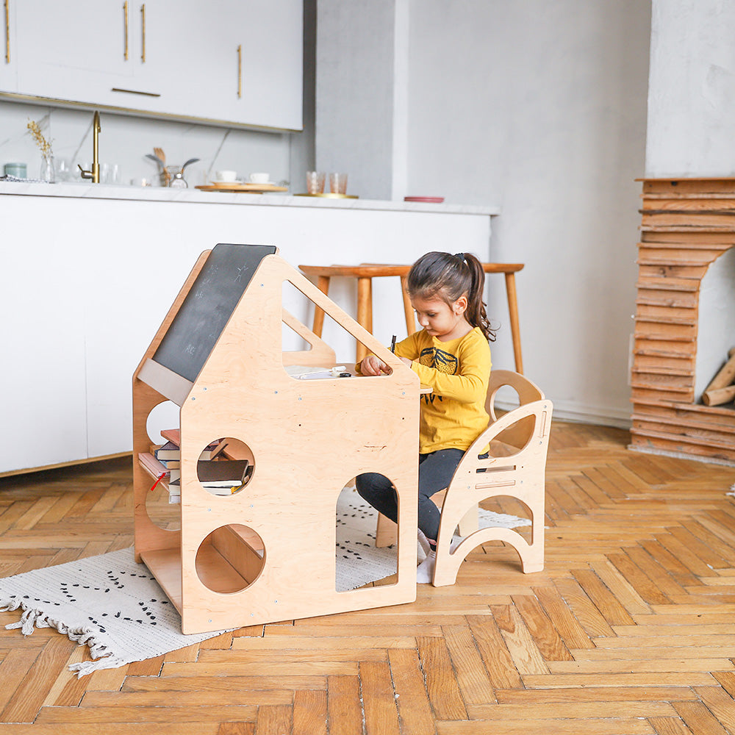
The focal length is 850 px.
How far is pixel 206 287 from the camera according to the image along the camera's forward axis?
6.79ft

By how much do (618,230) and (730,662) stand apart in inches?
101

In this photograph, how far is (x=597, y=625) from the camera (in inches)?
75.5

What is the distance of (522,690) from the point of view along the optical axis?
64.4 inches

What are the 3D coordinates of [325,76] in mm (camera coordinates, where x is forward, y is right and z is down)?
(4832, -236, -1649)

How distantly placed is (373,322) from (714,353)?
1.47 metres

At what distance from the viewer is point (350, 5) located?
464 cm

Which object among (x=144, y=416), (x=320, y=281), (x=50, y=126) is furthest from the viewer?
(x=50, y=126)

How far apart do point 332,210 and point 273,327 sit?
1.81m

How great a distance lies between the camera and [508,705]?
158cm

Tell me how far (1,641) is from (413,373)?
1.06m

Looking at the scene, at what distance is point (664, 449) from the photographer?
352 centimetres

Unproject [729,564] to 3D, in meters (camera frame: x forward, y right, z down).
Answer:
(2.30, 0.98, 0.53)

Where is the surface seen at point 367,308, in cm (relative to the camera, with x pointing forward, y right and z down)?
(329, 0, -23)

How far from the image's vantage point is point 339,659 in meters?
1.74

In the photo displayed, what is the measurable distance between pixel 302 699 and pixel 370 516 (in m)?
1.10

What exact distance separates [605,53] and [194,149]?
2.38 meters

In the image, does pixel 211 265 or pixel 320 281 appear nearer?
pixel 211 265

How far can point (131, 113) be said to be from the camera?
4605mm

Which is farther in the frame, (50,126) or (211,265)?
(50,126)

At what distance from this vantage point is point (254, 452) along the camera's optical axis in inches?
71.0

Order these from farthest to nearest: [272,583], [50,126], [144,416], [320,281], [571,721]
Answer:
[50,126]
[320,281]
[144,416]
[272,583]
[571,721]

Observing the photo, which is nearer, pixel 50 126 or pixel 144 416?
pixel 144 416
